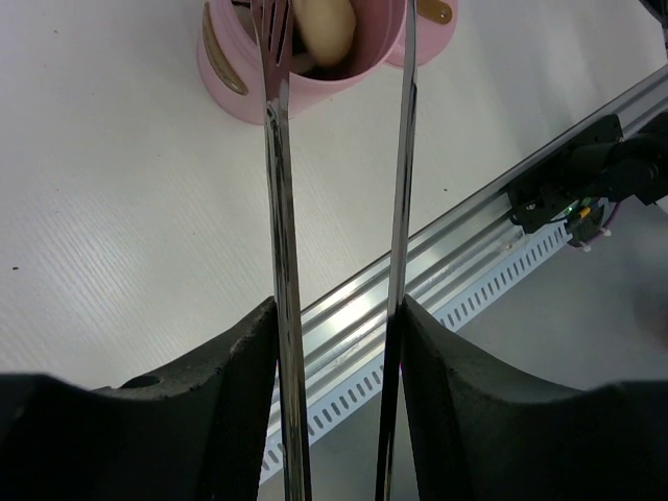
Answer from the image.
Question: Fingertips to the pink lid at (430, 40), what's the distance (centimetres)? Digits only.
Answer: 34.0

Question: how far the metal rail at (459, 219) from gripper fingers
(Unit: centimetres) Digits only.
Answer: 34.3

